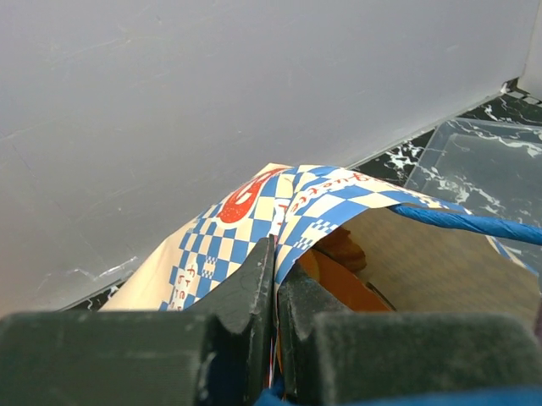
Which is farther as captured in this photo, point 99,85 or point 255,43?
point 255,43

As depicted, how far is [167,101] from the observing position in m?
0.454

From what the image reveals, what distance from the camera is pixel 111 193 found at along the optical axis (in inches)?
19.20

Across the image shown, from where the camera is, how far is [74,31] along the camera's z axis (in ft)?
1.259

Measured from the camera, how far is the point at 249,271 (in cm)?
11.1

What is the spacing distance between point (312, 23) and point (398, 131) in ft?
0.798

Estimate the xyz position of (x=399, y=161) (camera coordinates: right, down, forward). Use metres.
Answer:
(0.203, -0.066, 0.575)

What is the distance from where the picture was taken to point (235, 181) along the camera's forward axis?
54.8 centimetres

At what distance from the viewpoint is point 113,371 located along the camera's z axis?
0.103 feet

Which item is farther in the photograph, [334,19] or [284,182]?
[334,19]

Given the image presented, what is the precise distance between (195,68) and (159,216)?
0.699 ft

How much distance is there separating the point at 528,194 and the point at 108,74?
0.537m

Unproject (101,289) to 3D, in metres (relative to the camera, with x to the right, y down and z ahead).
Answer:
(-0.247, 0.127, 0.536)

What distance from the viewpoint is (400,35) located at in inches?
20.90

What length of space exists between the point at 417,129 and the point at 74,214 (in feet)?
1.793

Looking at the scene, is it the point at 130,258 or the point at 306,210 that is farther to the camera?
the point at 130,258

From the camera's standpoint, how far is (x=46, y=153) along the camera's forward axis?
1.422 ft
